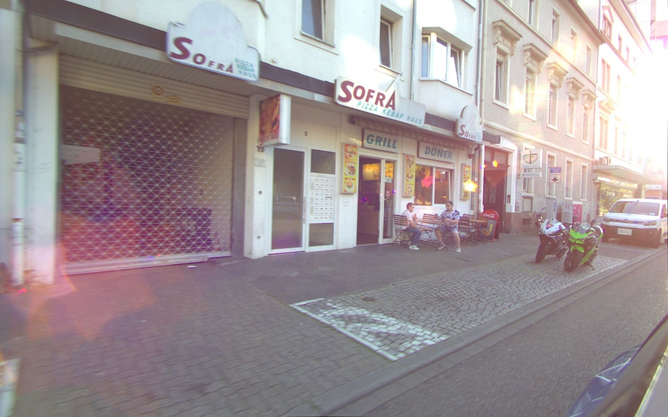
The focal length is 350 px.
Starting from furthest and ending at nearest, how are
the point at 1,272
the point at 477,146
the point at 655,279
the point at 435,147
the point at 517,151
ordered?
the point at 517,151, the point at 477,146, the point at 435,147, the point at 655,279, the point at 1,272

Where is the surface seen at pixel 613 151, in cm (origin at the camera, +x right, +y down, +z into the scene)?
(2067, -373, 2513)

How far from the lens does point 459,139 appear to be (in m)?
11.9

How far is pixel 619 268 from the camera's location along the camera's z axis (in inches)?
322

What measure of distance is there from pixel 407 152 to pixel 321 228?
11.1 ft

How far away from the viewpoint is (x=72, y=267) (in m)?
5.61

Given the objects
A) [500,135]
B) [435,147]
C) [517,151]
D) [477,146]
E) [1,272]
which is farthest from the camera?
[517,151]

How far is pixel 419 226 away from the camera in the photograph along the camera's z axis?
948cm

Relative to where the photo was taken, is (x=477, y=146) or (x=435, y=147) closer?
(x=435, y=147)

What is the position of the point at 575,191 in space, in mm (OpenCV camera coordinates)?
(14383, -751, 20151)

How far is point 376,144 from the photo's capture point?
9.33 metres

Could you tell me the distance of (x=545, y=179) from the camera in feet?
56.1

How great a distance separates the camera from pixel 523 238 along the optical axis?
42.5 ft

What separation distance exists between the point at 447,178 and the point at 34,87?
11341 mm

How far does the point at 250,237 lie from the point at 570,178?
20249 mm

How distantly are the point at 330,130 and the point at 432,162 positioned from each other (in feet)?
14.2

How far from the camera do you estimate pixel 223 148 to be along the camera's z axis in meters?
7.09

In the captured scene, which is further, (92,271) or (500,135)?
(500,135)

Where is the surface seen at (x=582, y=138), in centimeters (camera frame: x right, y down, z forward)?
(1520, -380, 2074)

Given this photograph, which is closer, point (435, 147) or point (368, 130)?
point (368, 130)

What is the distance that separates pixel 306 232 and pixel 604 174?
24367mm

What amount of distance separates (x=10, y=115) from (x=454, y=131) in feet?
31.8

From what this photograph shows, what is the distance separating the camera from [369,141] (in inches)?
360
